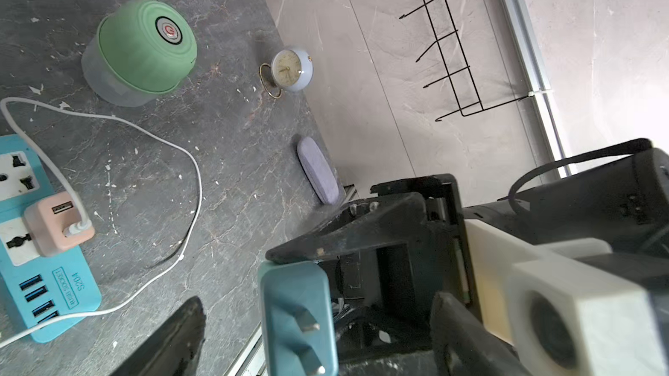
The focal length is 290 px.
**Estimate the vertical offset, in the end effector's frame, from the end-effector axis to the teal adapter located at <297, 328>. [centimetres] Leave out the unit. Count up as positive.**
-2.9

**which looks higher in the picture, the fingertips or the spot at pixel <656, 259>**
the spot at pixel <656, 259>

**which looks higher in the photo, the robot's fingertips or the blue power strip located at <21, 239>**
the blue power strip located at <21, 239>

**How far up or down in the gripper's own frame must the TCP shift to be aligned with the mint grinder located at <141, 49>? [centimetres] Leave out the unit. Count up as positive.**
4.5

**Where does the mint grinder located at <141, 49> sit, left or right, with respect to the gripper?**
left

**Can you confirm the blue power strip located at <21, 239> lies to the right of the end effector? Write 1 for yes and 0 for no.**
0

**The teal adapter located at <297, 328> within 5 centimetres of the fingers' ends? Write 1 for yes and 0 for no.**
1

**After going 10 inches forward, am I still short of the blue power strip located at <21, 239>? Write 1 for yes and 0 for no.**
0

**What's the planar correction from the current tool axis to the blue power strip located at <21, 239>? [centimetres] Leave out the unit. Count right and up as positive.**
[-23.8, -7.4]

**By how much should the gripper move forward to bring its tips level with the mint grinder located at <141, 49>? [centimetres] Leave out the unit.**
23.0

